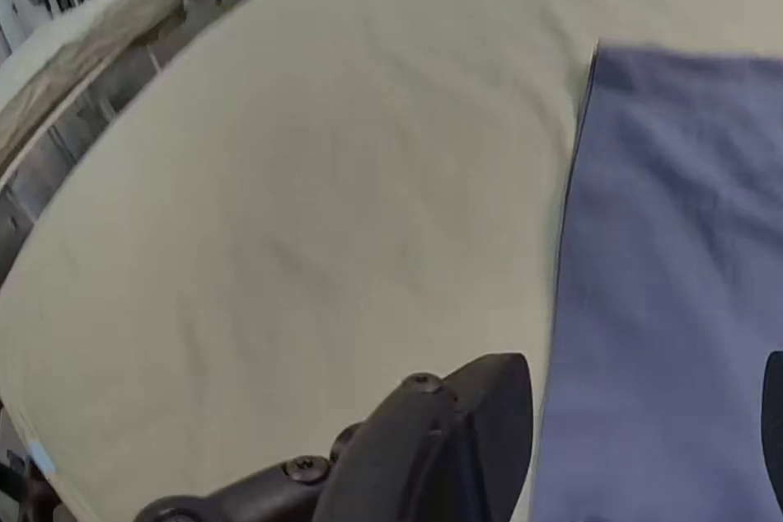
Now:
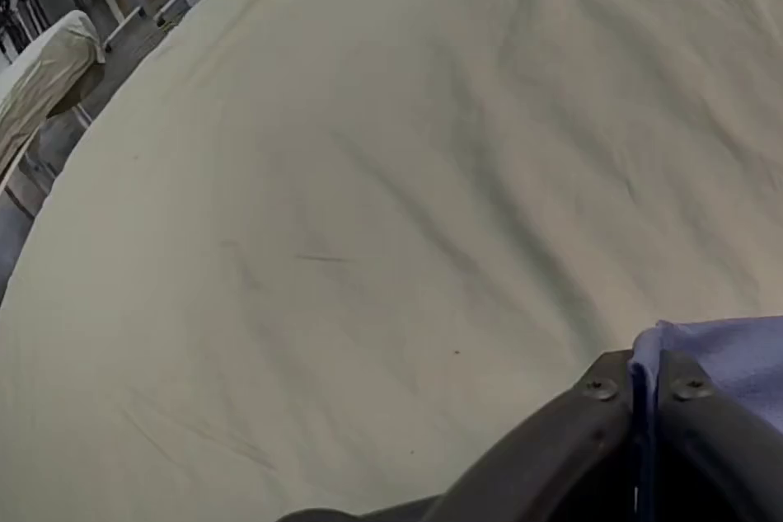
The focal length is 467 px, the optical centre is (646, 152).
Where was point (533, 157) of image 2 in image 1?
[581, 14]
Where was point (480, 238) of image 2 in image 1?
[550, 38]
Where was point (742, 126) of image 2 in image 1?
[694, 8]
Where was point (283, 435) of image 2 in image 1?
[420, 111]
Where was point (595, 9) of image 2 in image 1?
out of view
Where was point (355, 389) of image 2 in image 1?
[473, 89]
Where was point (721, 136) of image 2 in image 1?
[682, 11]
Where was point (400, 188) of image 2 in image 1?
[504, 24]
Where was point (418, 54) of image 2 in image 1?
out of view
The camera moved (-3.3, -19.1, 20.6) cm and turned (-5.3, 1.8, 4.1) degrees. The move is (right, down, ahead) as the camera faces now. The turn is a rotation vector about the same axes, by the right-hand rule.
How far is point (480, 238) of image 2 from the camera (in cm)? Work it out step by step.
Match in image 1: (550, 38)
Lens distortion: too large to triangulate
Estimated depth ≈ 22.9 cm
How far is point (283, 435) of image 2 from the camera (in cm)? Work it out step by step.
Match in image 1: (420, 111)
Lens distortion: too large to triangulate
Estimated depth ≈ 15.3 cm
